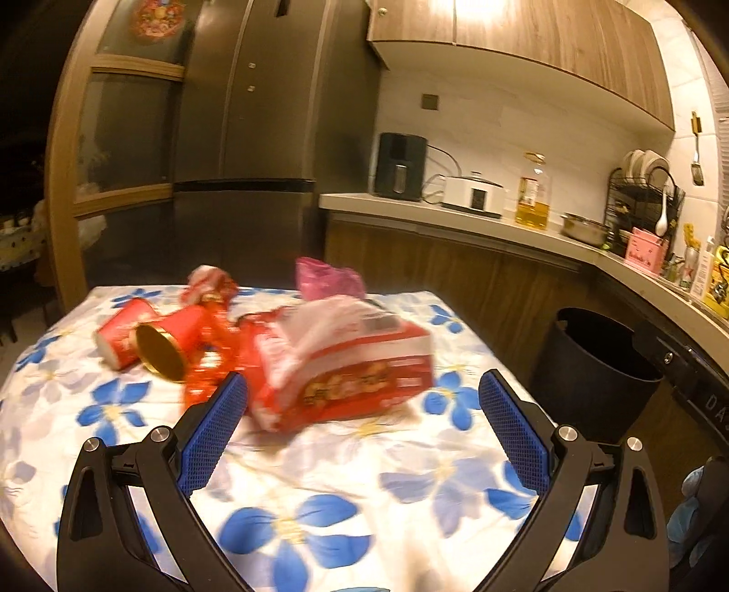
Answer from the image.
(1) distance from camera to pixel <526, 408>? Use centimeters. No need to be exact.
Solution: 8 cm
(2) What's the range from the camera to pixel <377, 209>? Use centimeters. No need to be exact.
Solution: 89 cm
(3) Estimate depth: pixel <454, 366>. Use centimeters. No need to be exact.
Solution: 36 cm
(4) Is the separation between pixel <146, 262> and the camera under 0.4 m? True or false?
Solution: false
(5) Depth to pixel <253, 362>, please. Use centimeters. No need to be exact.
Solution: 19 cm
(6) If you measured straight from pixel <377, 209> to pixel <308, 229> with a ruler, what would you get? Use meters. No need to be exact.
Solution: 0.24 m
